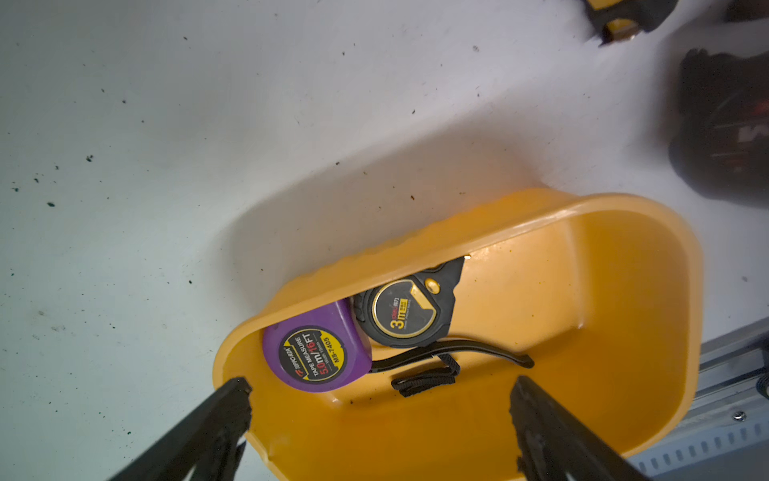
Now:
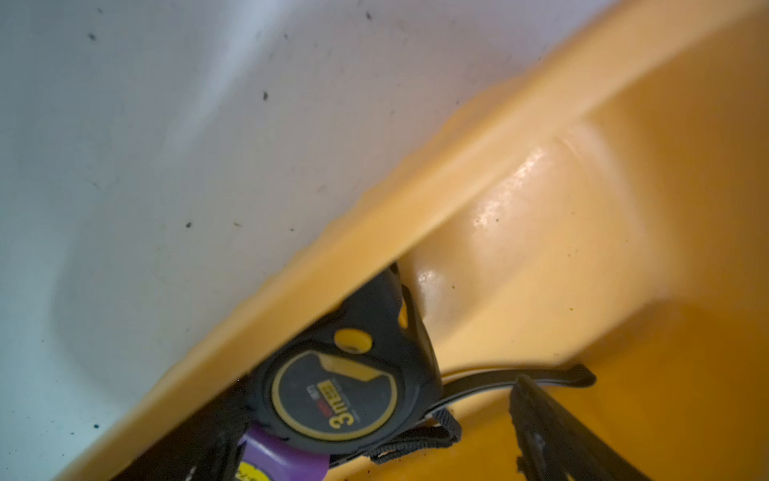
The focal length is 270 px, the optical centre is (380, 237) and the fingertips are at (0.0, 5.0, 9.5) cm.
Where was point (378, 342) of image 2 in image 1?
[441, 292]
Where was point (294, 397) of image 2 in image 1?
[385, 300]
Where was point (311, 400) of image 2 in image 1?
[392, 306]
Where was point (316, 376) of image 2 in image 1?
[403, 295]
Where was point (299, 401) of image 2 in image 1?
[385, 303]
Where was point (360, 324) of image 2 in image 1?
[438, 280]
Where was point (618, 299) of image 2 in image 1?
[557, 319]
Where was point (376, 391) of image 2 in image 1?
[423, 316]
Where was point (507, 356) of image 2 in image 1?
[489, 335]
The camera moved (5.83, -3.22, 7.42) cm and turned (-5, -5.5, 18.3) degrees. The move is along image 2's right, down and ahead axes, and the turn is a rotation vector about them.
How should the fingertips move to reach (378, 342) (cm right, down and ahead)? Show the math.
In image 1: (441, 292)
Lens distortion: small
Corrected for the turn = (441, 292) rotated by (5, 5.5, -18.3) degrees = (479, 243)
Shift in x = 479 - 378 = 101 px
Pixels from centre = 479 - 380 = 99 px
Depth = (focal length * move right - pixels from centre * move ahead) / shift = (270 * 5.83 - 99 * 7.42) / 101 = (1574.1 - 734.58) / 101 = 839.52 / 101 = 8.3 cm
Right of the camera ~ -0.1 cm
Down from the camera ~ 3.0 cm
Offset = (right, down, depth) - fingertips = (-0.1, 3.0, 8.3) - (0.0, 5.0, 9.5) = (-0.1, -2.0, -1.2) cm
Would the fingertips close on that exact spot? no
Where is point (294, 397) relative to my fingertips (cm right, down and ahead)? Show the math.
In image 1: (385, 300)
Lens distortion: small
Corrected for the turn = (385, 300) rotated by (5, 5.5, -18.3) degrees = (426, 268)
Shift in x = 426 - 294 = 132 px
Pixels from centre = 426 - 380 = 46 px
Depth = (focal length * move right - pixels from centre * move ahead) / shift = (270 * 5.83 - 46 * 7.42) / 132 = (1574.1 - 341.32) / 132 = 1232.78 / 132 = 9.3 cm
Right of the camera ~ -2.9 cm
Down from the camera ~ 5.2 cm
Offset = (right, down, depth) - fingertips = (-2.9, 5.2, 9.3) - (0.0, 5.0, 9.5) = (-2.9, 0.2, -0.2) cm
Would the fingertips close on that exact spot? maybe
